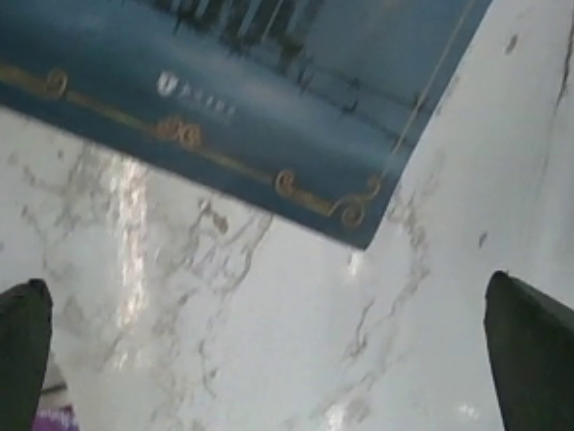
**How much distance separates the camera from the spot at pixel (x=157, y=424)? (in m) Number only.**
0.263

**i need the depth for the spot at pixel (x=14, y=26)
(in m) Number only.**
0.180

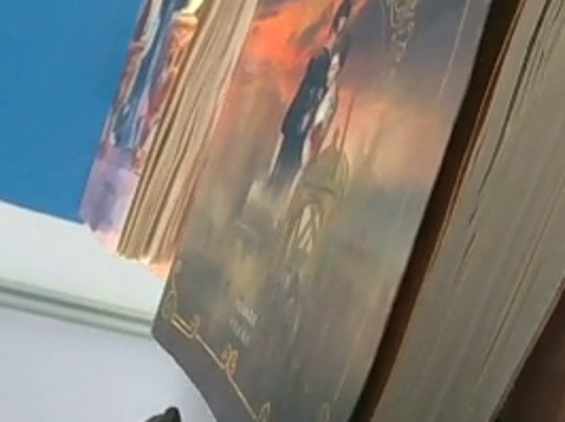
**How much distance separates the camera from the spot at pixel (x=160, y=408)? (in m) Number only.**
1.140

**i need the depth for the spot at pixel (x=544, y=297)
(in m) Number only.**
0.129

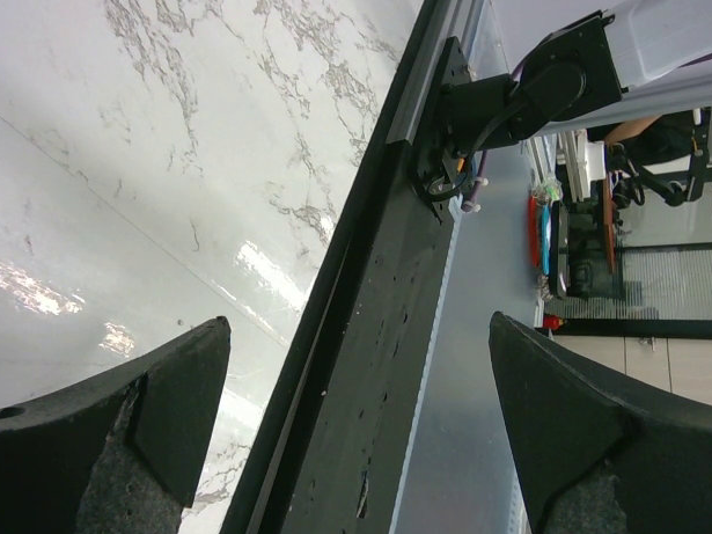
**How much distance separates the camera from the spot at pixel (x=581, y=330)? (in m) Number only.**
3.998

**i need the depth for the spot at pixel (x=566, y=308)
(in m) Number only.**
4.106

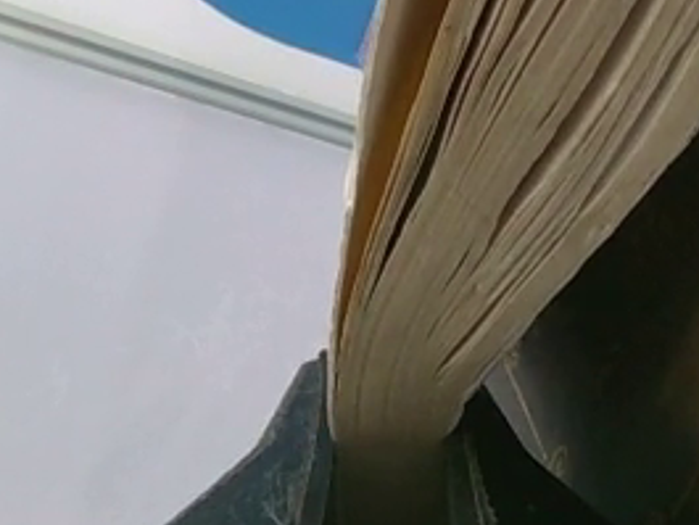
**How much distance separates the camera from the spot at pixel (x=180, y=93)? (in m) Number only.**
1.071

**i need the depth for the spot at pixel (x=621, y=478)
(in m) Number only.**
0.133

